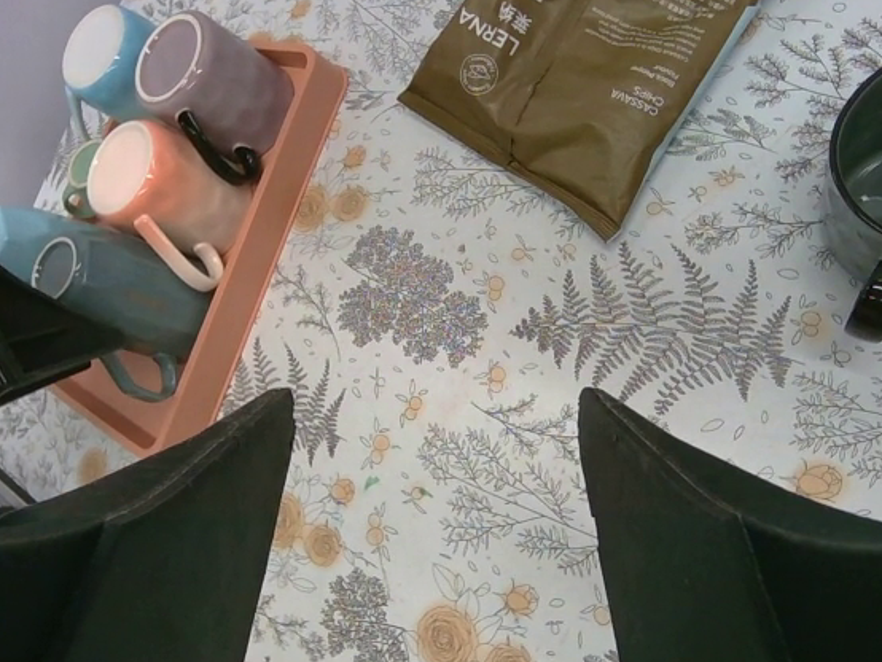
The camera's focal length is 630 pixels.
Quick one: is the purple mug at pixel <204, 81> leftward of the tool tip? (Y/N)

Y

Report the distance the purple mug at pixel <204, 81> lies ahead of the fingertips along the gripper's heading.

13.0 in

